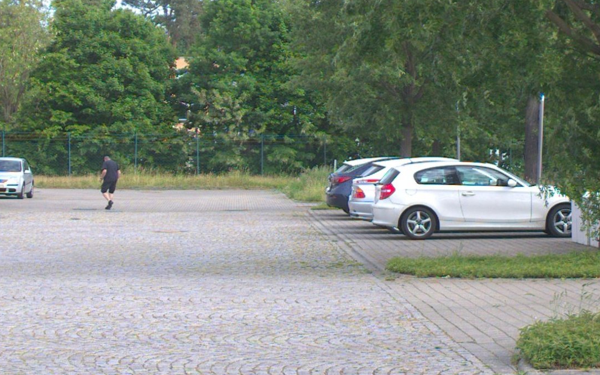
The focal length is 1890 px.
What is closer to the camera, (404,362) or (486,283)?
(404,362)

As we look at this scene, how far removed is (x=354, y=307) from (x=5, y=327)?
3752 mm

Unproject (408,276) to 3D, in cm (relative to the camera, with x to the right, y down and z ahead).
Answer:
(135, 111, 2361)

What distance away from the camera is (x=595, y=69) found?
80.1 ft

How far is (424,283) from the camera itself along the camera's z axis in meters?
22.2

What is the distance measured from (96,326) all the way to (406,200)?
18.1 metres

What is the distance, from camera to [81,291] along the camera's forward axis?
21.0 meters

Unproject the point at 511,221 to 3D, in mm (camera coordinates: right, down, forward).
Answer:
(3833, 610, 34296)

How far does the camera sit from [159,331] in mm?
16224

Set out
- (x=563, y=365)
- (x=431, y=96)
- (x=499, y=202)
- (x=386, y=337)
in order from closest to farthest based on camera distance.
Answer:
(x=563, y=365) < (x=386, y=337) < (x=499, y=202) < (x=431, y=96)

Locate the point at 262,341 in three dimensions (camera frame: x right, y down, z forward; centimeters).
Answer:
(-31, 125, 1551)

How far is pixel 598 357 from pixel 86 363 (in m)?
3.67

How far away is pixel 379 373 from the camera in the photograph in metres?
13.0

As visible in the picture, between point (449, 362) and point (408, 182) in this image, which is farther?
point (408, 182)

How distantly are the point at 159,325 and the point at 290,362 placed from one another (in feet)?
10.7

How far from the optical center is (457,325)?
16828mm

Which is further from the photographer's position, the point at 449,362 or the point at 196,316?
the point at 196,316

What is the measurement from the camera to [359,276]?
23.8 meters

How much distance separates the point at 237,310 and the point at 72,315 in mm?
1642

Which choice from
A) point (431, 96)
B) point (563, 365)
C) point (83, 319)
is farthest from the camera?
point (431, 96)

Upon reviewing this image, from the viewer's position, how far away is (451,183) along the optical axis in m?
34.3

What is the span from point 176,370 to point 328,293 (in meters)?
7.47

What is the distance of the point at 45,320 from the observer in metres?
17.2
